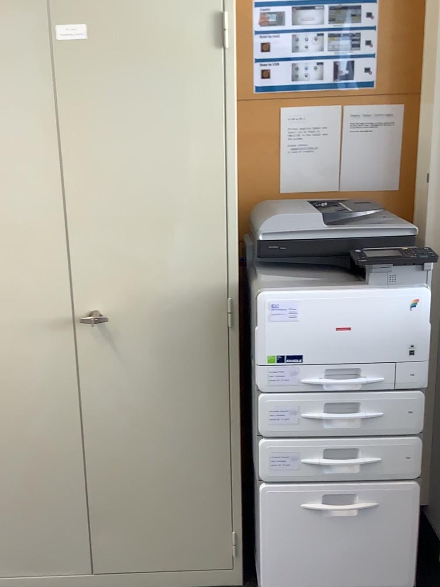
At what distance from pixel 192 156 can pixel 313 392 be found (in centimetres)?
76

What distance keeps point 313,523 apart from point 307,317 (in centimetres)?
66

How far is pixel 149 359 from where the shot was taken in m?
2.12

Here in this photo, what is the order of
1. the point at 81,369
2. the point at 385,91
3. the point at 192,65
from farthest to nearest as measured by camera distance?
1. the point at 385,91
2. the point at 81,369
3. the point at 192,65

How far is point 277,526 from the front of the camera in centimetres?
214

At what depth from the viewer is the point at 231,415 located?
2456 mm

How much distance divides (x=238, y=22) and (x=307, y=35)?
0.24 metres

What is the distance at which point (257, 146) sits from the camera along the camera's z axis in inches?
97.2

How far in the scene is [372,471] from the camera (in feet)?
6.95

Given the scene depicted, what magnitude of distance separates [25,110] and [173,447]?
1107 millimetres

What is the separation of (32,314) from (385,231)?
3.54 ft

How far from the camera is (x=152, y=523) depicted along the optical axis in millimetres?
2265

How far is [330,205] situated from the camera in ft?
7.45

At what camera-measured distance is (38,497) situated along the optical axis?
87.8 inches

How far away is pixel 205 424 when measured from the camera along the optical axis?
7.14ft

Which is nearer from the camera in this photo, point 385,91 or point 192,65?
point 192,65

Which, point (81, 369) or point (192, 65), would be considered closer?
point (192, 65)

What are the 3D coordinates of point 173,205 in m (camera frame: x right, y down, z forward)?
(-0.14, -0.25, 2.00)

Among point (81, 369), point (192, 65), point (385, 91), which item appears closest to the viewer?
point (192, 65)

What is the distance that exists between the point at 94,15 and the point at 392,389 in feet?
4.39

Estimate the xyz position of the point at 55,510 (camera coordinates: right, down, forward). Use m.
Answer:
(-0.54, 0.70, 2.25)

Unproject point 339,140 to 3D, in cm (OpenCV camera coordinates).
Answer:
(42, -54, 247)
